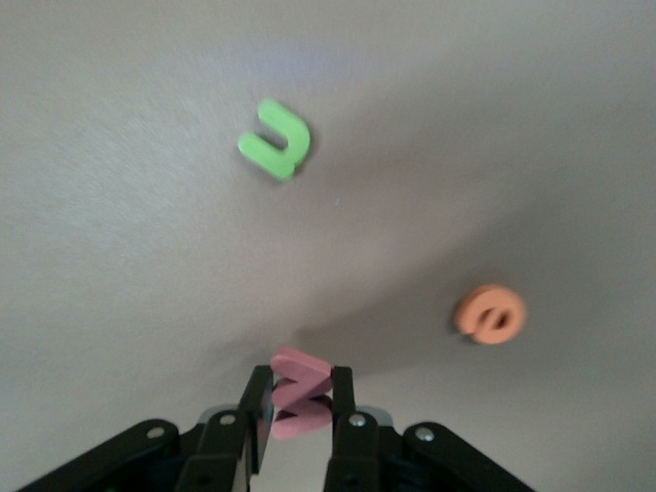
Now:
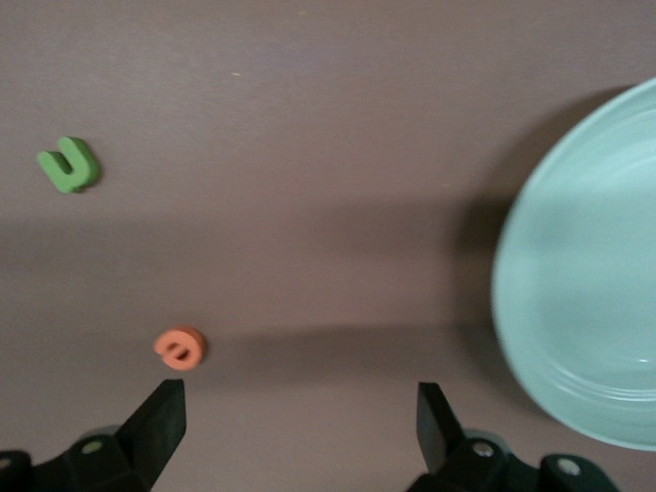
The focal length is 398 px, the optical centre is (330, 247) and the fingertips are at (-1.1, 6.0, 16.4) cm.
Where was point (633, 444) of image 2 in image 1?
out of view
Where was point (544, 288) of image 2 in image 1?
out of view
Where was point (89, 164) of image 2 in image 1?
[303, 125]
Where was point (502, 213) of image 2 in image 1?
out of view
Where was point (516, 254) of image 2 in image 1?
out of view
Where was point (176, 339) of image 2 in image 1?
[488, 303]
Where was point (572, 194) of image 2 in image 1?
out of view
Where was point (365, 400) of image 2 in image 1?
out of view
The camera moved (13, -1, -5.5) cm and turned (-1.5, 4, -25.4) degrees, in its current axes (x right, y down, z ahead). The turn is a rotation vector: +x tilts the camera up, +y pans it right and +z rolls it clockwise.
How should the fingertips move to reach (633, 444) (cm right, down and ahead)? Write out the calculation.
Match in image 1: out of view, so can't triangulate
Depth by eye: about 21.2 cm
Right of the camera: about 16.3 cm
Down from the camera: about 10.6 cm
From the fingertips = (right, down, depth) - fingertips = (16.3, 10.6, 21.2) - (-1.1, 6.0, 16.4) = (17.4, 4.6, 4.8) cm
Between the fingers? no
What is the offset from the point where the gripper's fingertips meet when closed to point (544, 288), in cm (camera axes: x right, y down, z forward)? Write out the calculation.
Match in image 1: out of view, so can't triangulate
Depth by eye: about 21.1 cm
Right of the camera: about 11.5 cm
Down from the camera: about 2.2 cm
From the fingertips = (right, down, depth) - fingertips = (11.5, 2.2, 21.1) - (-1.1, 6.0, 16.4) = (12.6, -3.8, 4.7) cm
Between the fingers? no
